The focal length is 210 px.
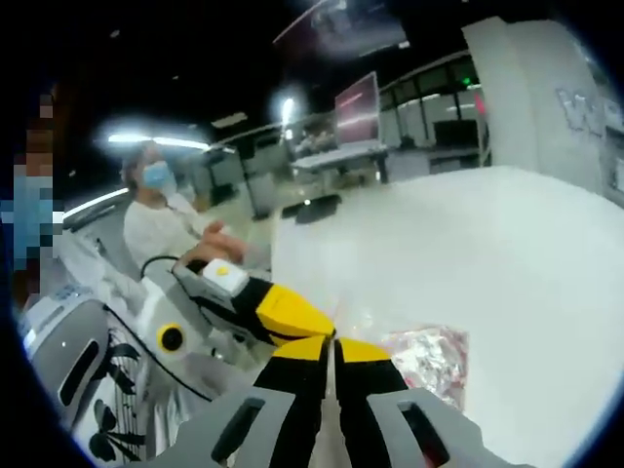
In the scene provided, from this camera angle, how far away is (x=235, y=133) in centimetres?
371.4

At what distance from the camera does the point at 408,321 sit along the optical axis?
17.0 cm

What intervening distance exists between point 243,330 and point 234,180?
418.1 cm

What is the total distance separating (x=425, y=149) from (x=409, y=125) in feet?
8.09

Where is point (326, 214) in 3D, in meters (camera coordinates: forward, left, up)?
(0.487, 0.000, 0.067)

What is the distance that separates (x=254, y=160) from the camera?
3729 mm

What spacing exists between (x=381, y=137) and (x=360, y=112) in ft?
0.51

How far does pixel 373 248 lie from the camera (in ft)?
1.00

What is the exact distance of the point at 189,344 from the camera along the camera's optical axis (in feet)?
0.42

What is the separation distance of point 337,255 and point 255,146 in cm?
433.1

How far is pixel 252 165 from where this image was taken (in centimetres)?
372.1

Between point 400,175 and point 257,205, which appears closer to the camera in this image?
point 400,175

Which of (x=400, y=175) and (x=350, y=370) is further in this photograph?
(x=400, y=175)

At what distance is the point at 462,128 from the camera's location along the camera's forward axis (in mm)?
2064

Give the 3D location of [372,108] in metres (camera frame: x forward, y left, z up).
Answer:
(0.514, -0.140, 0.401)

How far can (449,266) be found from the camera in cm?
22.0

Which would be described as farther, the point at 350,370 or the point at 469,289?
the point at 469,289
